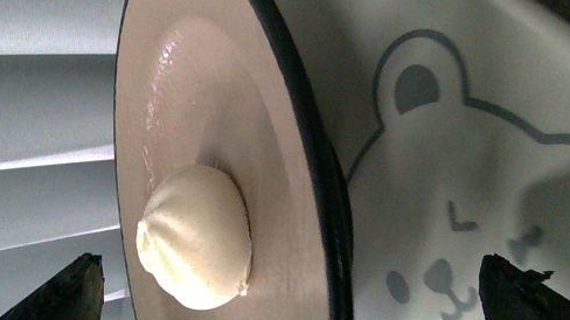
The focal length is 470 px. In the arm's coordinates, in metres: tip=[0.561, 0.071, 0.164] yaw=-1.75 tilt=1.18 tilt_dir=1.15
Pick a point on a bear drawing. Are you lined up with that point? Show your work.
Bear drawing: at (452, 263)
Spot straight below the gripper: (456, 229)
Offset right in the picture ~ 0.001 m
Offset up in the picture ~ -0.009 m
Picture right, in the arm's axes = (cos(yaw), sin(yaw)) = (cos(-1.75), sin(-1.75)) = (-0.178, -0.984)
Picture up, in the arm's axes = (-sin(yaw), cos(yaw)) = (0.984, -0.178)
Move = offset right * picture right + offset up * picture up = 0.001 * (-0.178, -0.984) + (-0.009) * (0.984, -0.178) = (-0.009, 0.001) m
New position = tip + move = (0.561, 0.071) + (-0.009, 0.001) = (0.552, 0.072) m
Length of the move = sqrt((-0.009)**2 + 0.001**2) = 0.009 m
Lined up (within 0.02 m)? 0.009 < 0.02, so yes
